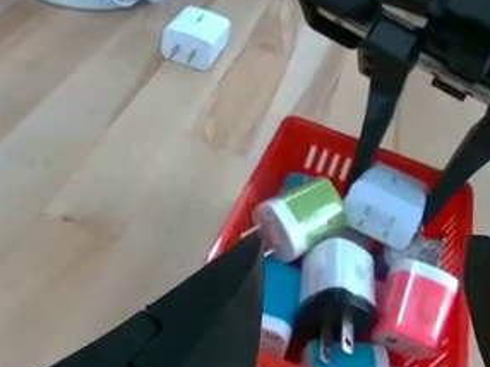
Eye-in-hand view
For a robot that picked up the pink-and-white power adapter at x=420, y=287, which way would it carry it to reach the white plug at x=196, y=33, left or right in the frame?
left
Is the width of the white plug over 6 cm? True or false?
false
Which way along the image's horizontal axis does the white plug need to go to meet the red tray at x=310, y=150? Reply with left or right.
right
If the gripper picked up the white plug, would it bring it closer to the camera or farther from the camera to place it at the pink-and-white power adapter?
closer
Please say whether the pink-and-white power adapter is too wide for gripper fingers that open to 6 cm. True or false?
false
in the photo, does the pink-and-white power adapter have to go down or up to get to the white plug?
up
